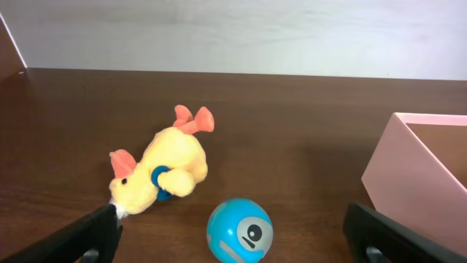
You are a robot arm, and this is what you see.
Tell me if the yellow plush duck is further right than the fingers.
no
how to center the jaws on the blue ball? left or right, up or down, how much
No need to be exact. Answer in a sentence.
Shift it 0 cm to the right and 8 cm down.
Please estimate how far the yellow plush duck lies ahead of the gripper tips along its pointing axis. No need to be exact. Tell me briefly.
14 cm from the fingertips.
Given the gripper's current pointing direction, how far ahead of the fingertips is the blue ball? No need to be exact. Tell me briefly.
Around 6 cm forward.
